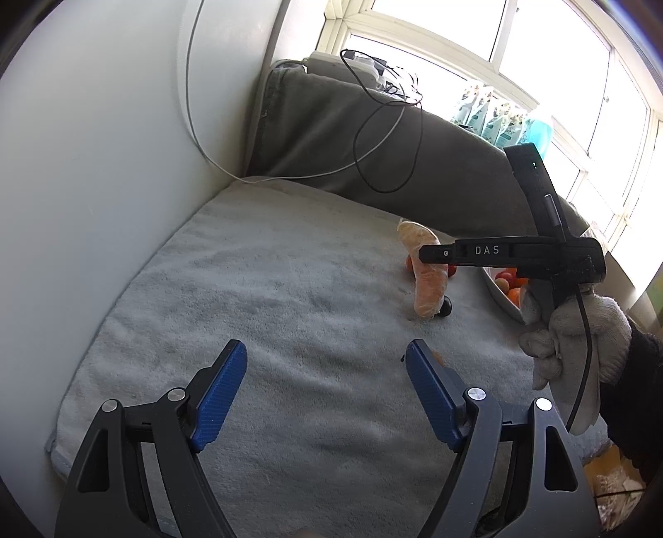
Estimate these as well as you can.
Q1. Tell me which of the spot at column 308, row 292 and the spot at column 412, row 291 sits nearer to the lens.
A. the spot at column 308, row 292 B. the spot at column 412, row 291
A1. A.

Q2. Which one is less deep in the scene, the spot at column 169, row 355 or the segment near column 429, row 285?
A. the spot at column 169, row 355 B. the segment near column 429, row 285
A2. A.

Q3. Which is at less depth: the spot at column 315, row 193 or the grey towel-covered cushion near column 269, row 289?
A. the grey towel-covered cushion near column 269, row 289 B. the spot at column 315, row 193
A3. A.

Q4. What distance is the spot at column 143, row 212 from the camera at?
A. 368 mm B. 185 mm
A4. B.

Q5. Is distance camera to the spot at column 137, row 324 smaller than 70 mm?
A. No B. Yes
A5. A.

Q6. Could you estimate how far the spot at column 292, row 448 is from the camera?
A. 128 mm B. 46 mm C. 65 mm D. 91 mm
A6. A.

Q7. Taking depth into account, what's the distance between the grey towel-covered cushion near column 269, row 289 and the spot at column 412, row 291?
A. 77 mm B. 340 mm C. 162 mm
A7. C.

Q8. What is the Euclidean distance between the segment near column 429, row 285 and the spot at column 292, row 448?
A. 197 mm B. 781 mm C. 392 mm
A8. A.

